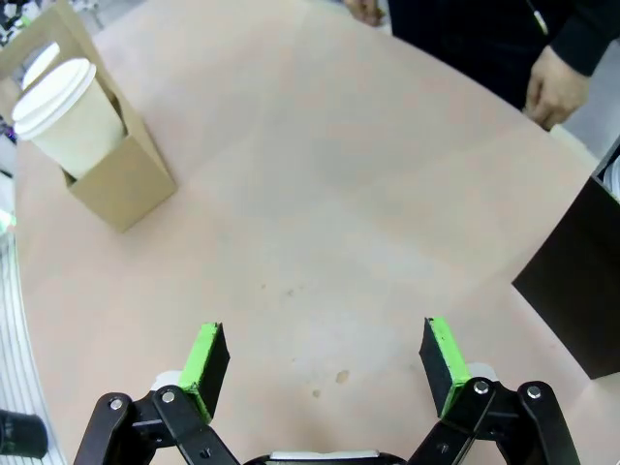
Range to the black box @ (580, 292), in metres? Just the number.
0.174
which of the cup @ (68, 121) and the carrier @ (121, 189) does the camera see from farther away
carrier
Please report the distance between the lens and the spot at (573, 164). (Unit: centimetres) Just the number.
28.1
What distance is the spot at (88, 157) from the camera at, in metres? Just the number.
0.270
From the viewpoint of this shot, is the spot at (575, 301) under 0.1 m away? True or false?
false
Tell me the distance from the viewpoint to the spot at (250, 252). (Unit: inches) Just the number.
12.2
